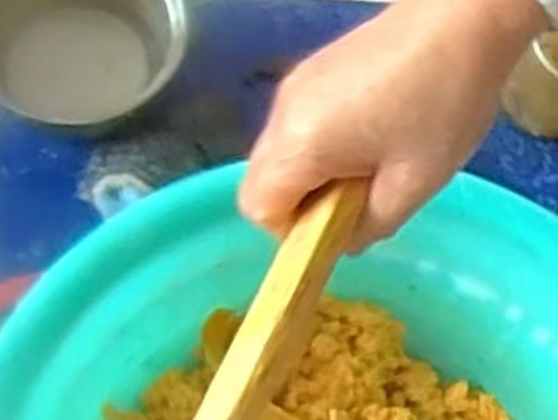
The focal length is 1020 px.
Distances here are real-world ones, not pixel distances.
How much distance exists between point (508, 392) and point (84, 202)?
319mm

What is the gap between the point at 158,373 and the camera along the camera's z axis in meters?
0.662

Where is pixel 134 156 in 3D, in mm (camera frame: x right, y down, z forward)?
(-101, -37, 710)

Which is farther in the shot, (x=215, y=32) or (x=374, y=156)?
(x=215, y=32)

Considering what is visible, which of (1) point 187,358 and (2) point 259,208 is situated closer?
(2) point 259,208

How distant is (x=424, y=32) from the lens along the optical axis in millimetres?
377

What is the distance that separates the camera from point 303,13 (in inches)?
31.41

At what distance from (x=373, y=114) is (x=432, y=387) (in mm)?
373

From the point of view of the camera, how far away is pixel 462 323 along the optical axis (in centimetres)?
68.3

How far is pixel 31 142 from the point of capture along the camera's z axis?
2.382ft

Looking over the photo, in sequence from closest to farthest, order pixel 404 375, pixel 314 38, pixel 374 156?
1. pixel 374 156
2. pixel 404 375
3. pixel 314 38

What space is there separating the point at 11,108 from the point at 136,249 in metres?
0.173

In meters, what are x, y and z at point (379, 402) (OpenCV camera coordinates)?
(0.065, 0.125, 0.673)

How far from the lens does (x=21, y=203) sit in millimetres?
720

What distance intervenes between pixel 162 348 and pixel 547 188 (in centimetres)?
31.9

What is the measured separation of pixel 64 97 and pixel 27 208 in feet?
0.306

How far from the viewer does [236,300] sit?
66.4 cm

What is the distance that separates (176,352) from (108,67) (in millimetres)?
232

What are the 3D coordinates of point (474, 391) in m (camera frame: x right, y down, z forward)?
(0.134, 0.123, 0.706)

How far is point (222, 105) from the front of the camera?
29.18 inches

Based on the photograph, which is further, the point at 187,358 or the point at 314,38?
the point at 314,38

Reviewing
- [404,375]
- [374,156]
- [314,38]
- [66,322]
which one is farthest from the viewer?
[314,38]

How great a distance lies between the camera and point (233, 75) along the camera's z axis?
0.763 metres
